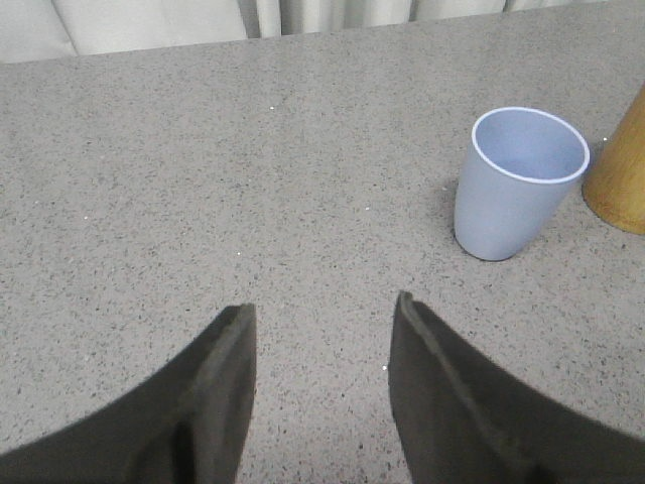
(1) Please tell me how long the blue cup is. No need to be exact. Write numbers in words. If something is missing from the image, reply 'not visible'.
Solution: one hundred seventeen millimetres
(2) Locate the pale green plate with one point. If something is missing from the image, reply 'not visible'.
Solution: not visible
